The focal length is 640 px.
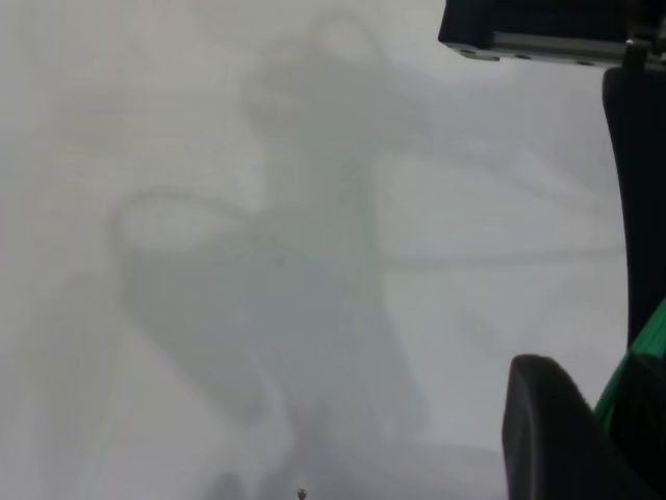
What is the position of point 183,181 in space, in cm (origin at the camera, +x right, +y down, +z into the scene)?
(-7.9, -3.9, 32.5)

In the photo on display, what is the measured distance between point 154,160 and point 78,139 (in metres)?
0.036

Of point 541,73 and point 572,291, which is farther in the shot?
point 541,73

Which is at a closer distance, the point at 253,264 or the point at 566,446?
the point at 566,446

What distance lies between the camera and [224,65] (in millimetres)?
368

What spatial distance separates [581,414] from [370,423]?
0.212 m

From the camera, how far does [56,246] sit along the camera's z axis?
286mm

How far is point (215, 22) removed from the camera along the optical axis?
380 millimetres

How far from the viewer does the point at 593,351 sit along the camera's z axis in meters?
0.374

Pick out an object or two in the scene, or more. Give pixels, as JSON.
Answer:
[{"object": "green strip", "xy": [652, 338]}]

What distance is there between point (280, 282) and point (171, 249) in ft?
0.181

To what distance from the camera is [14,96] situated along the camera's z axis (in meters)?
0.310

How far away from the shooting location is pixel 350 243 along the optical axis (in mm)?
346

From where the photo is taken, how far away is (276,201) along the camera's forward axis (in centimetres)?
34.0

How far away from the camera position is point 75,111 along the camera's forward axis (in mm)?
319

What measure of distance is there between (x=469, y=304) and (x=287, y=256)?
10.7cm

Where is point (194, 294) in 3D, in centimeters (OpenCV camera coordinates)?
(-6.9, 1.7, 30.0)

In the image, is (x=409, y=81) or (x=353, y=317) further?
(x=409, y=81)
